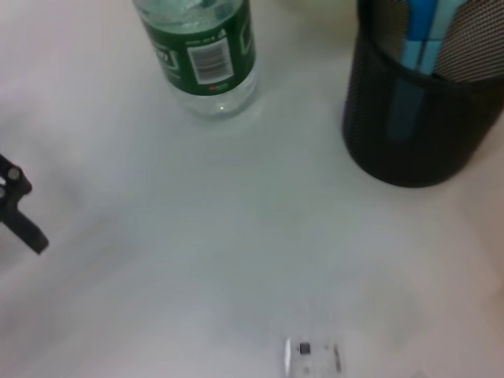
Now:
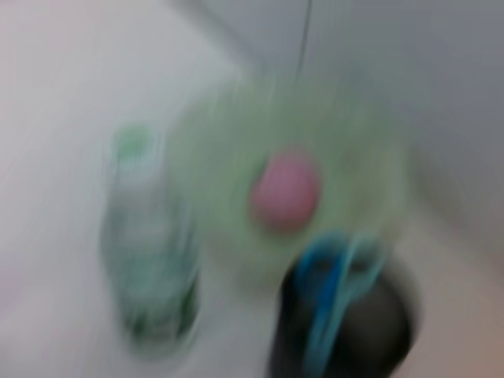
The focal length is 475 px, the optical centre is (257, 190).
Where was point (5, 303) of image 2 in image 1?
[44, 50]
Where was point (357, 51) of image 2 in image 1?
out of view
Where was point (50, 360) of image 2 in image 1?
[100, 107]
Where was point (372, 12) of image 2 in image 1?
out of view
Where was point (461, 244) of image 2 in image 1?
out of view
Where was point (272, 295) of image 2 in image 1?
[355, 31]
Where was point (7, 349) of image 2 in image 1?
[52, 97]
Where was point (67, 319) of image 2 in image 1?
[112, 65]
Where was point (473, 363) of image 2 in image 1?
out of view
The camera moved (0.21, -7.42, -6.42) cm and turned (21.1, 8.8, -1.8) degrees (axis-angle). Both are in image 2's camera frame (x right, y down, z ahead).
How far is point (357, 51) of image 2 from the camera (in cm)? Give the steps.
Same point in image 1: out of view, so can't triangulate
Depth ~ 43.9 cm
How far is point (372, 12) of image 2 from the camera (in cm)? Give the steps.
Same point in image 1: out of view, so can't triangulate
Depth ~ 40.8 cm
